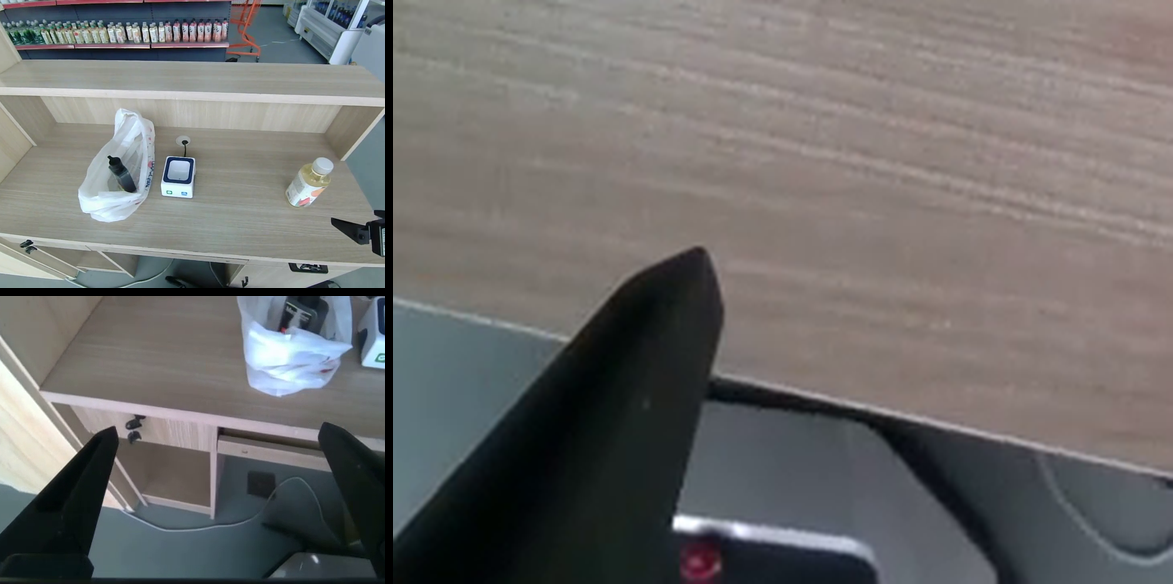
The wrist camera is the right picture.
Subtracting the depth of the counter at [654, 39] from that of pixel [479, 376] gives 76.3cm.
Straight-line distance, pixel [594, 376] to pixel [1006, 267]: 21.7cm.
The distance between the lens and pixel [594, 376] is 11.1cm.
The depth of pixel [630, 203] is 33.9cm.
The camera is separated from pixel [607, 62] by 34.4cm.
